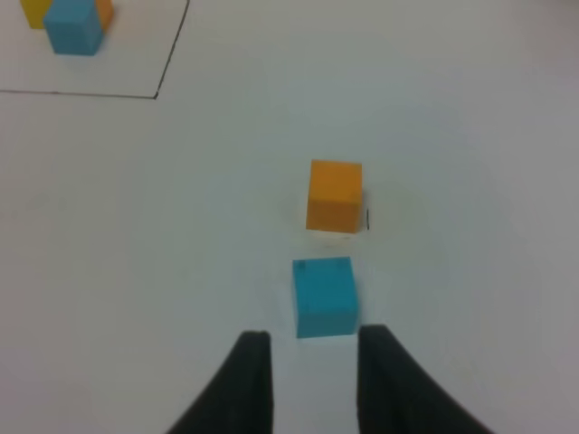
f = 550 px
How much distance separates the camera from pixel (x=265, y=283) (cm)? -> 40cm.
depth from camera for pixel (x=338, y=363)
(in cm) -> 37cm.
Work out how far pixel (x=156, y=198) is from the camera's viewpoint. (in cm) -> 45cm.
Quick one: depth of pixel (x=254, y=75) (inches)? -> 22in.
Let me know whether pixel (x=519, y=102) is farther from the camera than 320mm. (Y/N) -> Y.
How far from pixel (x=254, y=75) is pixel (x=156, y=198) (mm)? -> 179mm.
